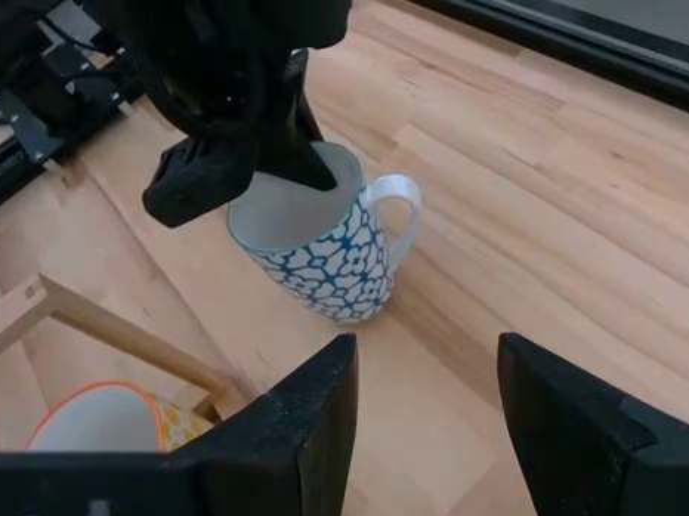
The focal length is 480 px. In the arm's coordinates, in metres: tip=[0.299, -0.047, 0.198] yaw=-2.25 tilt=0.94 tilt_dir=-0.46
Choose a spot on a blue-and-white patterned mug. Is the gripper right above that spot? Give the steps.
Blue-and-white patterned mug: pixel (321, 252)
Spot straight below the gripper: (508, 482)
Offset right in the picture ~ -0.080 m
Offset up in the picture ~ 0.107 m
Picture right, in the arm's axes = (cos(yaw), sin(yaw)) = (cos(-2.25), sin(-2.25)) = (-0.628, -0.778)
Picture up, in the arm's axes = (-sin(yaw), cos(yaw)) = (0.778, -0.628)
Move = offset right * picture right + offset up * picture up = -0.080 * (-0.628, -0.778) + 0.107 * (0.778, -0.628) = (0.133, -0.005) m
New position = tip + move = (0.299, -0.047) + (0.133, -0.005) = (0.432, -0.052) m
Length of the move = sqrt(0.133**2 + (-0.005)**2) = 0.133 m
Lined up (within 0.02 m)? 0.133 >= 0.02, so no
